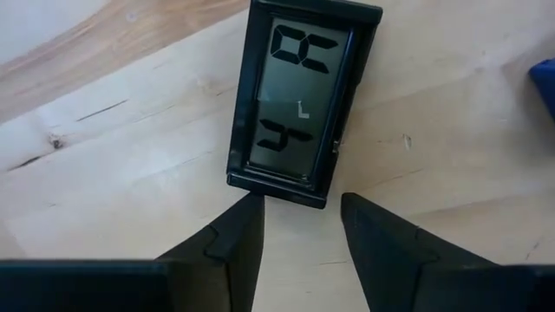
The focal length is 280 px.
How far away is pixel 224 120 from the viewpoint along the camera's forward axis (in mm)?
99

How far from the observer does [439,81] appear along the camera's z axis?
0.264 ft

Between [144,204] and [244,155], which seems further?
[144,204]

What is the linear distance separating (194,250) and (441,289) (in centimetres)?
5.0

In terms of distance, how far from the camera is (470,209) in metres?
0.090

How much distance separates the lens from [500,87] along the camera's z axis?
0.254ft

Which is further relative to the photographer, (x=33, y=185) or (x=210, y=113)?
(x=33, y=185)

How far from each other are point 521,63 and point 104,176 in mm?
152

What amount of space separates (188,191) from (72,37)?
0.071 m

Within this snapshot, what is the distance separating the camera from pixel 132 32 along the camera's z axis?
97mm

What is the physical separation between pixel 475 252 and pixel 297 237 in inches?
2.40

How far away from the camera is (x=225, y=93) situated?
9.6 centimetres

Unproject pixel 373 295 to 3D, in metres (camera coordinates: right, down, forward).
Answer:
(0.027, 0.040, 0.081)

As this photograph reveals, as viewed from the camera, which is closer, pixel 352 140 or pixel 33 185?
pixel 352 140

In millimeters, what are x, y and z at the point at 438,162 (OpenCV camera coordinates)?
(50, 1, 88)

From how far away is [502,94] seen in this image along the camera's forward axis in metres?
0.078

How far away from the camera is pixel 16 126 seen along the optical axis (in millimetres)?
122

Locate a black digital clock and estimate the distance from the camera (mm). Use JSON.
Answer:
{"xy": [299, 96], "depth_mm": 76}
